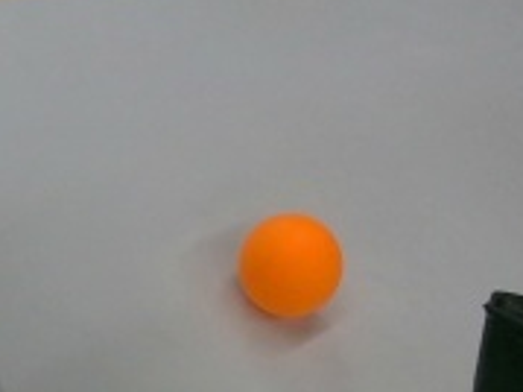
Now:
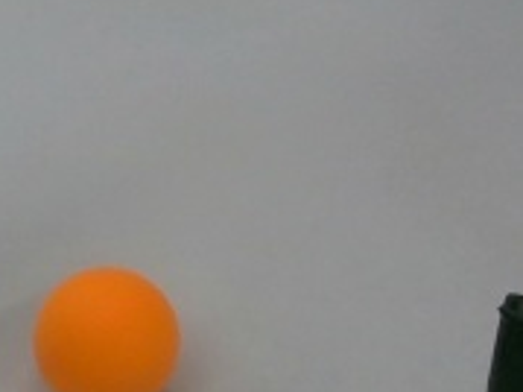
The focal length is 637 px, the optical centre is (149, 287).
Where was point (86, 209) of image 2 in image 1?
[253, 177]
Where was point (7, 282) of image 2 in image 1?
[200, 220]
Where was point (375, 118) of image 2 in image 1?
[471, 143]
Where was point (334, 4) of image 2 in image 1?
[442, 46]
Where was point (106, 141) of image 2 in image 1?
[266, 130]
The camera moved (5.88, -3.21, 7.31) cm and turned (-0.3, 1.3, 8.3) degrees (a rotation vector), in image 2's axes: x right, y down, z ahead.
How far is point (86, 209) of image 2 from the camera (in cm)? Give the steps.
In image 1: (253, 177)
Lens distortion: small
Without the rotation = (253, 177) rotated by (0.3, -1.3, -8.3) degrees = (221, 161)
Parallax in x = 221 − 86 = 135 px
Pixels from centre = 221 − 149 = 72 px
Depth = (focal length × move right − pixels from centre × move ahead) ÷ parallax = (637 × 5.88 − 72 × 7.31) ÷ 135 = (3745.56 − 526.32) ÷ 135 = 3219.24 ÷ 135 = 23.8 cm
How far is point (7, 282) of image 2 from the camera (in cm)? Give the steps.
In image 1: (200, 220)
Lens distortion: small
Without the rotation = (200, 220) rotated by (0.3, -1.3, -8.3) degrees = (175, 211)
Parallax in x = 175 − 7 = 168 px
Pixels from centre = 175 − 149 = 26 px
Depth = (focal length × move right − pixels from centre × move ahead) ÷ parallax = (637 × 5.88 − 26 × 7.31) ÷ 168 = (3745.56 − 190.06) ÷ 168 = 3555.5 ÷ 168 = 21.2 cm
